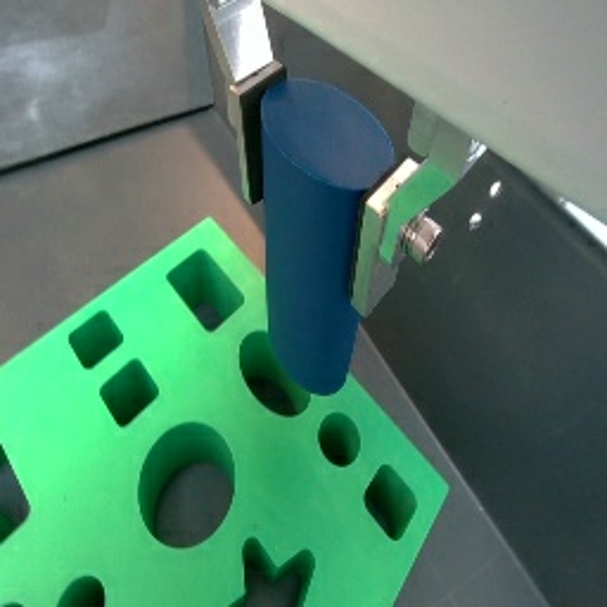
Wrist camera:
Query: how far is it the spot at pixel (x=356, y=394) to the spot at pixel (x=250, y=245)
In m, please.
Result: 0.17 m.
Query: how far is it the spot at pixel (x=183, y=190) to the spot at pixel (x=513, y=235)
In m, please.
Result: 0.30 m.
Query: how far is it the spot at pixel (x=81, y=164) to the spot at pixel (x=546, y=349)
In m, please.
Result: 0.43 m.
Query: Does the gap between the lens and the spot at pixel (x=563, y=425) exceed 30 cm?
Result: No.
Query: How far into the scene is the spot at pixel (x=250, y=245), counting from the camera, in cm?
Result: 36 cm.
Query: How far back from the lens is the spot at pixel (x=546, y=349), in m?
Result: 0.23 m.
